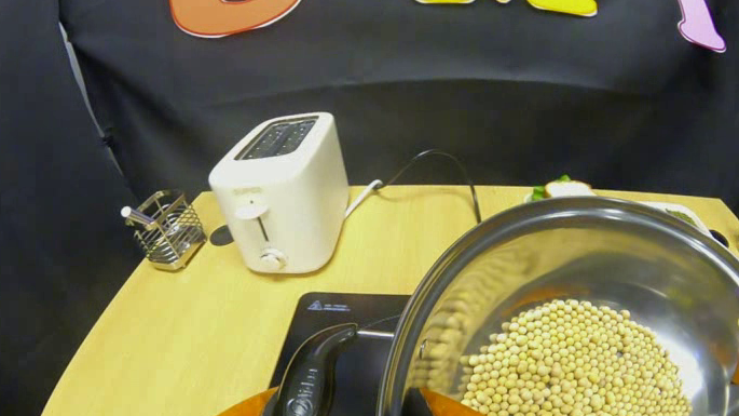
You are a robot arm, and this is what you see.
Range to the black curved plastic handle located at (310, 391)? The distance from the camera to the black curved plastic handle located at (310, 391) is 11.2cm.
Compare the depth of the point at (76, 201) and the point at (285, 407). Which is farther? Between the point at (285, 407) and the point at (76, 201), the one that lies farther from the camera is the point at (76, 201).
If you measured from the camera, would the point at (479, 254) or the point at (421, 142) be closer? In the comparison between the point at (479, 254) and the point at (421, 142), the closer to the camera is the point at (479, 254).
